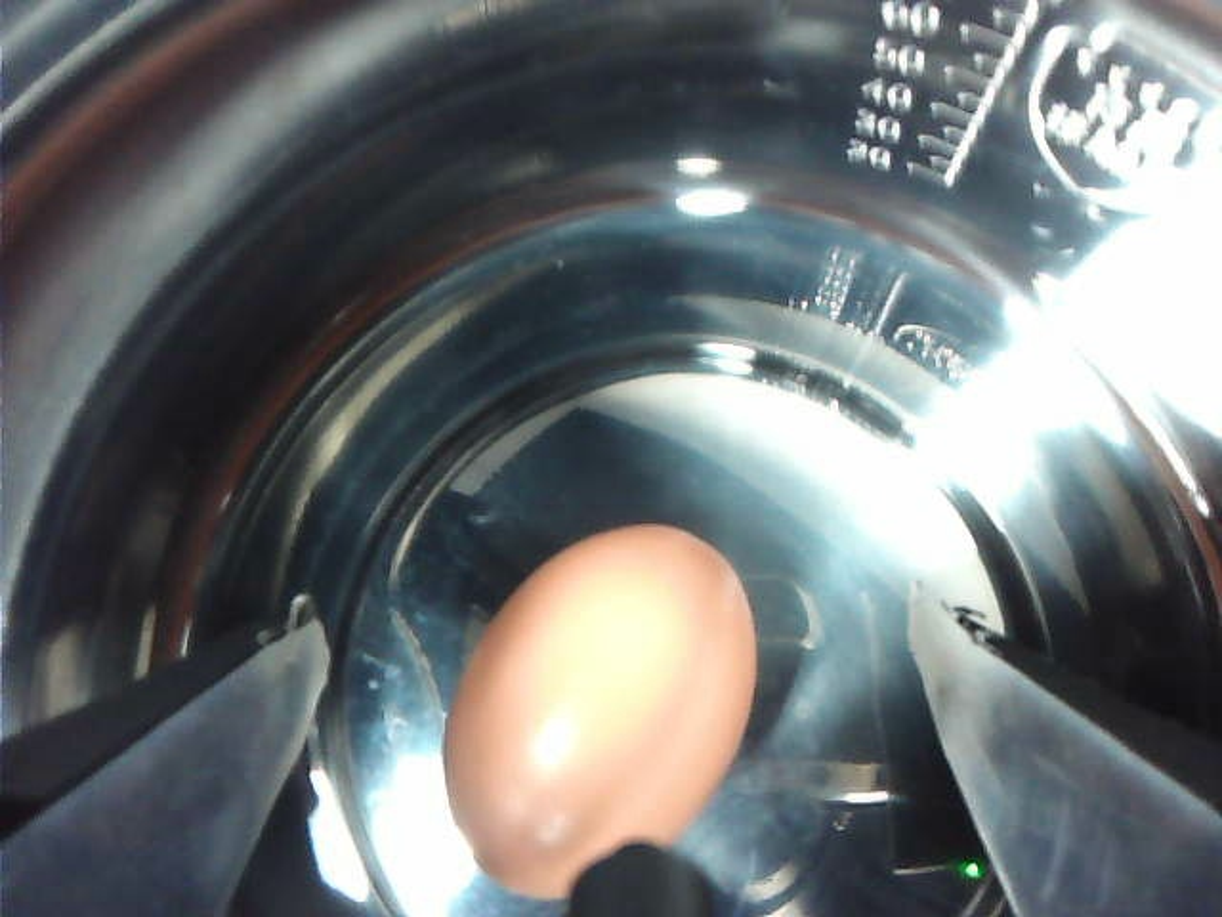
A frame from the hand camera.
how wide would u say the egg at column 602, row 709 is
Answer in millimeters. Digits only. 42
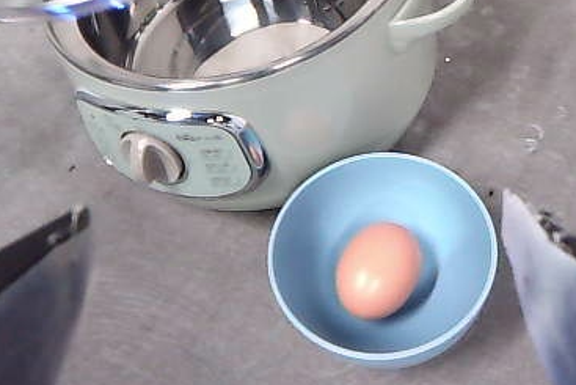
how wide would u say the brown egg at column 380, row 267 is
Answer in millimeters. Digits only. 42
